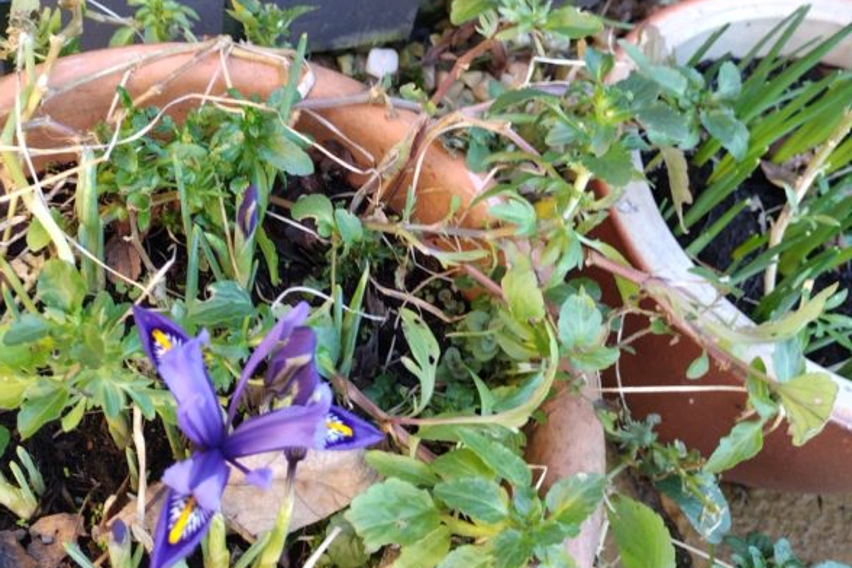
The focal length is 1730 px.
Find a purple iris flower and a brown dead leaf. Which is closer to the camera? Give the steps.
Purple iris flower: pixel (220, 429), depth ≈ 52.3 cm
Brown dead leaf: pixel (310, 490), depth ≈ 59.6 cm
Compare the depths: 52.3 < 59.6
Answer: purple iris flower
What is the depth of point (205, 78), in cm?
66.4
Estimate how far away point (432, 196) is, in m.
0.67
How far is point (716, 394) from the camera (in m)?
0.71
